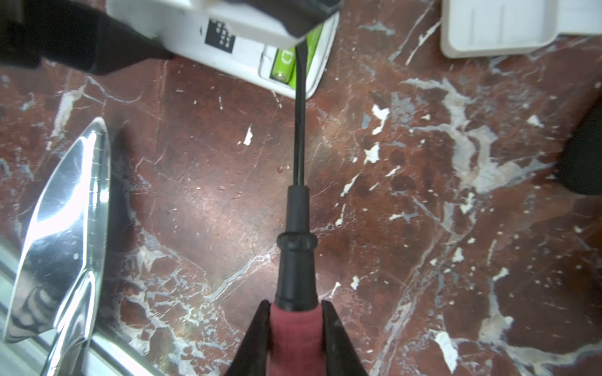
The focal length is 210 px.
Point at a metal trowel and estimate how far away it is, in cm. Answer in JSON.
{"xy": [61, 264], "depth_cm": 15.8}
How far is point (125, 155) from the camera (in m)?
0.156
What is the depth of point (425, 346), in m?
0.144
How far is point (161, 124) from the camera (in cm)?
15.1
